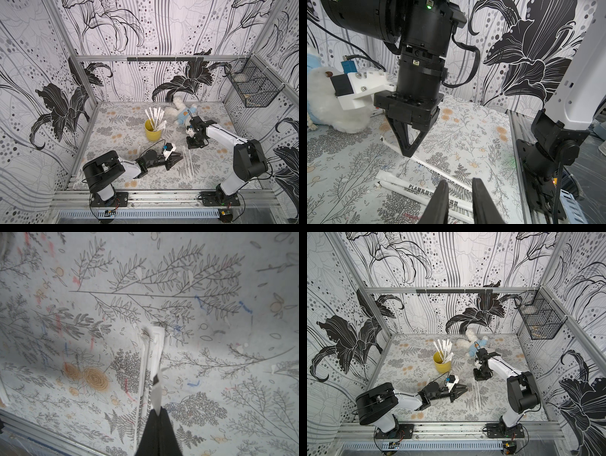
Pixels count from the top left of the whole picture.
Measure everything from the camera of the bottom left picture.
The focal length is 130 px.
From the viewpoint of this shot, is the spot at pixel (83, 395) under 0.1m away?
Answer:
No.
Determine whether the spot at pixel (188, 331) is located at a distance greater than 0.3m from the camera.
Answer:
No.
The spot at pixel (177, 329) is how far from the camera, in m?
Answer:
0.124m.
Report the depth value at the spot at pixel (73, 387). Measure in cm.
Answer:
20.8cm.
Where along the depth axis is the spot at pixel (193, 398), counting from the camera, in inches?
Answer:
5.9in.
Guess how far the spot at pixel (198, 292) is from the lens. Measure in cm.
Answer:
10.6cm.
